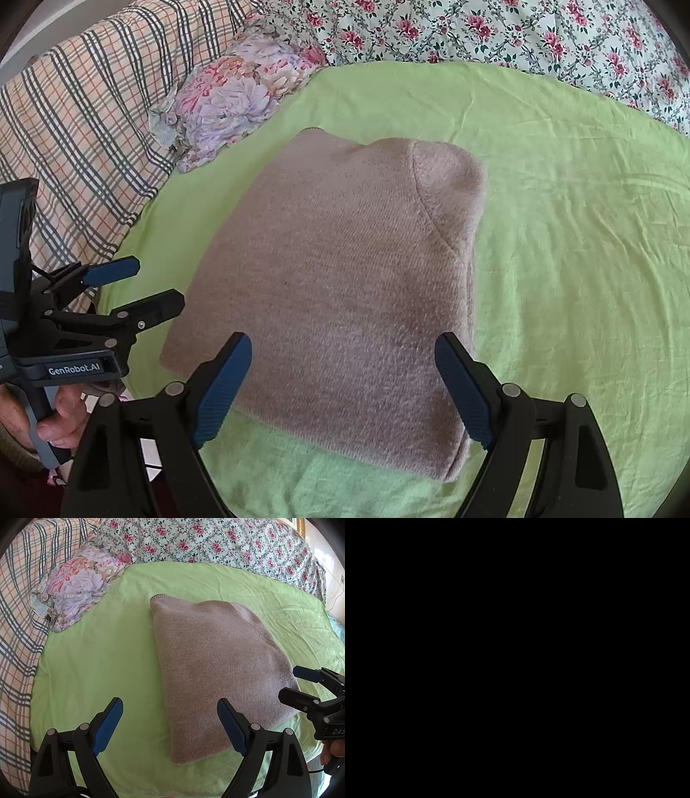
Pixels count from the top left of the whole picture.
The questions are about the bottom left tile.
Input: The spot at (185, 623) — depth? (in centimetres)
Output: 20.8cm
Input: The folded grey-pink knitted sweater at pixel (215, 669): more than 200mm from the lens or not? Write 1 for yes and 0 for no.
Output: 0
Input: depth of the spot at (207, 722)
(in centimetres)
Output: 13.8cm
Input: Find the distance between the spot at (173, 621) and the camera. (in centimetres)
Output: 21.4cm
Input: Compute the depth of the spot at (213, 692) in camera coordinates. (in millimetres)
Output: 149mm
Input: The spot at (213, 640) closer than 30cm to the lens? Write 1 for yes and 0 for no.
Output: 1
